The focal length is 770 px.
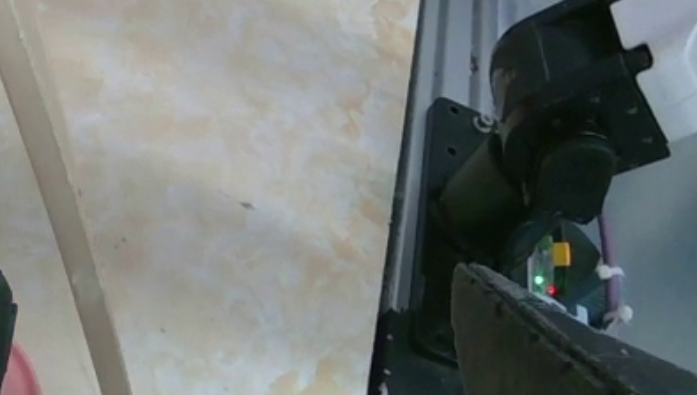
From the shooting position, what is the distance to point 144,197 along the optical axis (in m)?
0.39

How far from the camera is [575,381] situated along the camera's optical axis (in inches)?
3.98

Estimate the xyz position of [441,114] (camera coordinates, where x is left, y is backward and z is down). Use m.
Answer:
(-0.060, -0.528, -0.056)

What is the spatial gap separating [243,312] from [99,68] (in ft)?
0.54

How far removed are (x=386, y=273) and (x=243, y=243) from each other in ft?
0.29

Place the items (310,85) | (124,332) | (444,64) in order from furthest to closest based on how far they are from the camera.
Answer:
1. (444,64)
2. (310,85)
3. (124,332)

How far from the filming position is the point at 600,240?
1.749ft

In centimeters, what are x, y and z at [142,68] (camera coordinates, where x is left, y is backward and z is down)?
(12.3, -44.0, -7.7)

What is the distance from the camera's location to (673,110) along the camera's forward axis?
366 mm

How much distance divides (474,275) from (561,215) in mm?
274

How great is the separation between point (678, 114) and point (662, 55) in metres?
0.03

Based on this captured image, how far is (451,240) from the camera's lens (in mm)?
456

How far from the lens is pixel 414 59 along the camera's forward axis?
572mm

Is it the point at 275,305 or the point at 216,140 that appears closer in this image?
the point at 275,305

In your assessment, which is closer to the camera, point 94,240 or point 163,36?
point 94,240

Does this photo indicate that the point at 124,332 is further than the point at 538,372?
Yes

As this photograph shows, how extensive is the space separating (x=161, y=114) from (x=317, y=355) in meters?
0.16

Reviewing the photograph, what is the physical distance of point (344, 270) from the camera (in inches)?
16.74

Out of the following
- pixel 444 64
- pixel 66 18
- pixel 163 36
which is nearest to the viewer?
pixel 66 18

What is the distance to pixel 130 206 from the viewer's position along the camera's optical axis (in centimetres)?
38.1

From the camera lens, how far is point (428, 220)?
461 mm

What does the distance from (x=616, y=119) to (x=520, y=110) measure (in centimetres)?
4.1

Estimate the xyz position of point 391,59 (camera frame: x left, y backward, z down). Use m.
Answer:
(-0.028, -0.556, -0.099)
